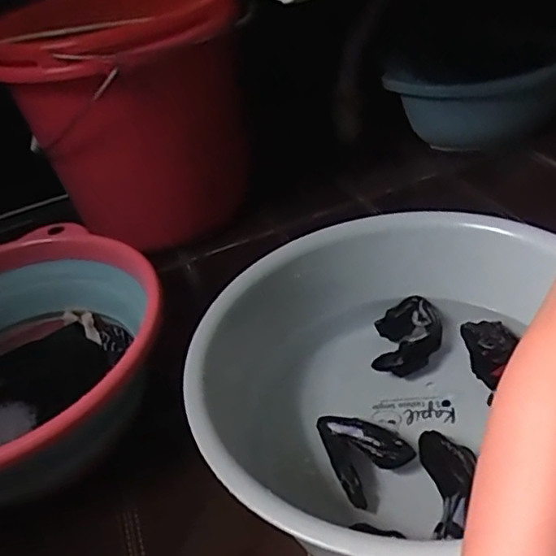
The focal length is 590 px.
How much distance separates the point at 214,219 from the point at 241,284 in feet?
2.507

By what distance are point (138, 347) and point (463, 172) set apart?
0.685 meters

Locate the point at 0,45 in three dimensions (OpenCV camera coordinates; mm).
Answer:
(-359, -301, 768)

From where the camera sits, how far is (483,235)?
0.613 metres

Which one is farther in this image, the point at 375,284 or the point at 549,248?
the point at 375,284

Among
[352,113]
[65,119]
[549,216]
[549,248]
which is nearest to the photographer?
[549,248]

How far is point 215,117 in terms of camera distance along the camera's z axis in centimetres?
103.5

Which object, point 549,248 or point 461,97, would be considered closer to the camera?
point 549,248

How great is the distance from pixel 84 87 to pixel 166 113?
181 mm

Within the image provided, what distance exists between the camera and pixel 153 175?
1.094 metres

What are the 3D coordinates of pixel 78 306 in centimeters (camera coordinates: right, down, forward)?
(-26.0, 3.8, 77.6)

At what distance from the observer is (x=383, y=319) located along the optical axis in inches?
26.61

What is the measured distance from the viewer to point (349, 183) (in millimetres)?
1187

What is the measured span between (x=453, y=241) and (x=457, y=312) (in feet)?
0.269

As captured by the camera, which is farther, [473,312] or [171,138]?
[171,138]

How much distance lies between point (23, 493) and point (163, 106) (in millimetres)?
572

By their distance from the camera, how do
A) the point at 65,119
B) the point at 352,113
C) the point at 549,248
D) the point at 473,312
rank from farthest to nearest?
the point at 352,113
the point at 65,119
the point at 473,312
the point at 549,248

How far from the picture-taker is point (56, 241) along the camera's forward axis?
765mm

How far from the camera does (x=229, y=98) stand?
3.298ft

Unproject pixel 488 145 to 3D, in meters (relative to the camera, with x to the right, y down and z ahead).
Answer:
(0.359, -0.226, 1.017)

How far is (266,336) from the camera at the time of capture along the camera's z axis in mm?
633

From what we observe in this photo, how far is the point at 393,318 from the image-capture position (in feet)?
2.206

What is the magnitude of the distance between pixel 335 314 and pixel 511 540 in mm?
411
